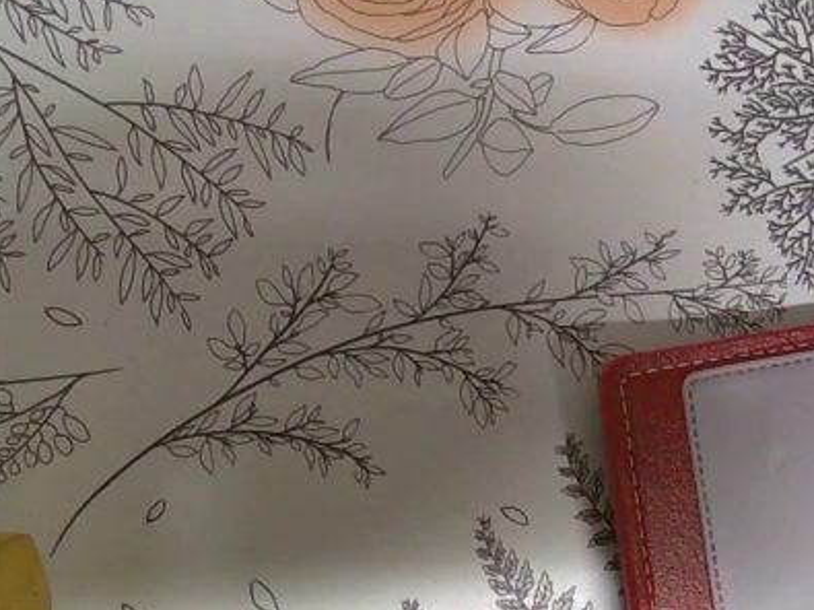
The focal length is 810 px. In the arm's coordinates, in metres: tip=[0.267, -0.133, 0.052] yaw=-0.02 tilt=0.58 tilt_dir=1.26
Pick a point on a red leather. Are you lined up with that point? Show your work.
Red leather: at (652, 464)
Going straight down, the gripper lands at: (397, 504)
Offset right in the picture ~ 0.041 m
Offset up in the picture ~ 0.005 m
Picture right, in the arm's axes = (cos(yaw), sin(yaw)) = (cos(-0.02), sin(-0.02)) = (1.000, -0.020)
Picture up, in the arm's axes = (-sin(yaw), cos(yaw)) = (0.020, 1.000)
Move = offset right * picture right + offset up * picture up = 0.041 * (1.000, -0.020) + 0.005 * (0.020, 1.000) = (0.041, 0.004) m
Target = tip + move = (0.267, -0.133) + (0.041, 0.004) = (0.308, -0.129) m
Length of the move = sqrt(0.041**2 + 0.004**2) = 0.041 m
Lined up (within 0.02 m)? 0.041 >= 0.02, so no
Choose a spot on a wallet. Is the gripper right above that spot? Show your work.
Wallet: at (765, 444)
Going straight down, the gripper lands at: (397, 504)
Offset right in the picture ~ 0.064 m
Offset up in the picture ~ 0.007 m
Picture right, in the arm's axes = (cos(yaw), sin(yaw)) = (cos(-0.02), sin(-0.02)) = (1.000, -0.020)
Picture up, in the arm's axes = (-sin(yaw), cos(yaw)) = (0.020, 1.000)
Move = offset right * picture right + offset up * picture up = 0.064 * (1.000, -0.020) + 0.007 * (0.020, 1.000) = (0.064, 0.006) m
Target = tip + move = (0.267, -0.133) + (0.064, 0.006) = (0.331, -0.127) m
Length of the move = sqrt(0.064**2 + 0.006**2) = 0.064 m
Lined up (within 0.02 m)? 0.064 >= 0.02, so no
